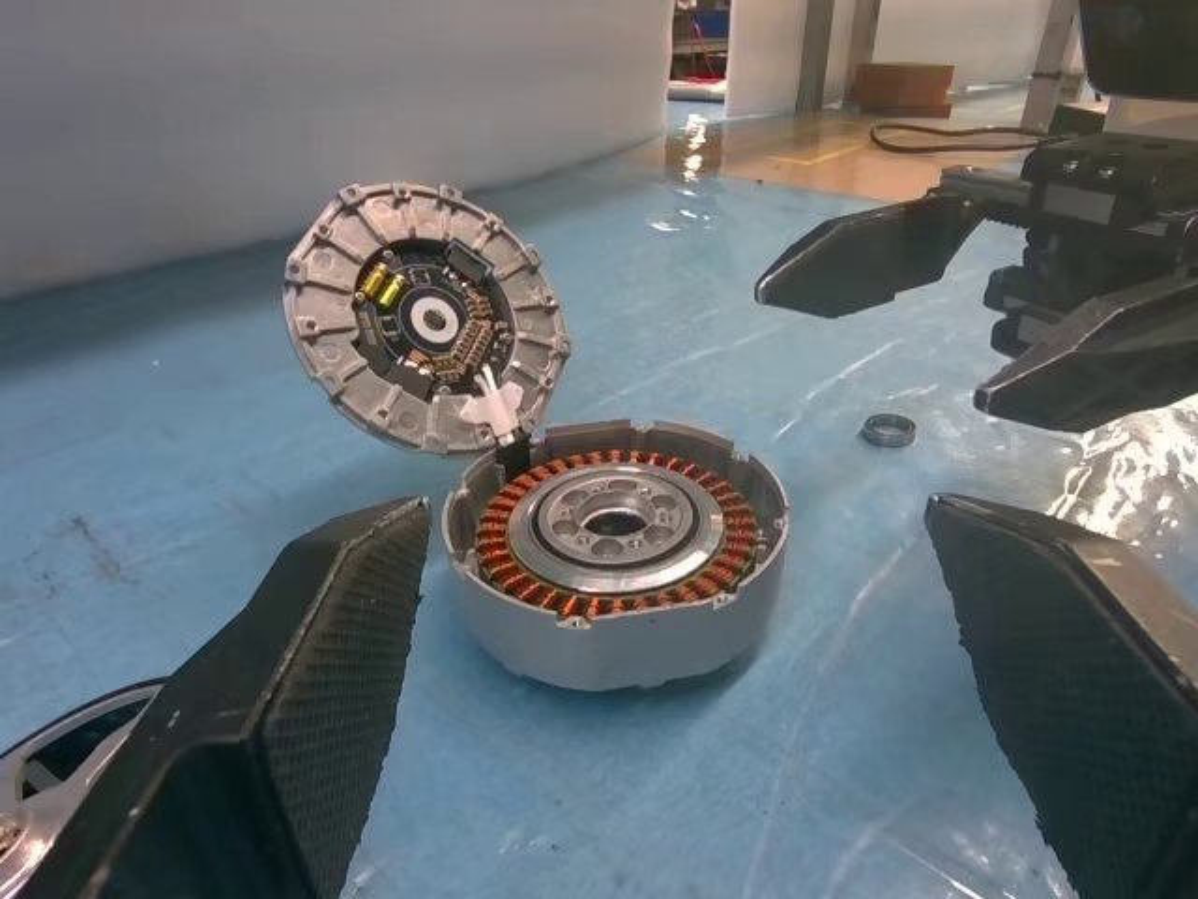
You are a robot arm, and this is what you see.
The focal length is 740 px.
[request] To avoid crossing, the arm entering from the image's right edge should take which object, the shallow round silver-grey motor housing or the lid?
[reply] the shallow round silver-grey motor housing
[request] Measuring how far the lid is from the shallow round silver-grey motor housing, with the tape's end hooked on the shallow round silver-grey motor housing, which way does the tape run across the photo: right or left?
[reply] left
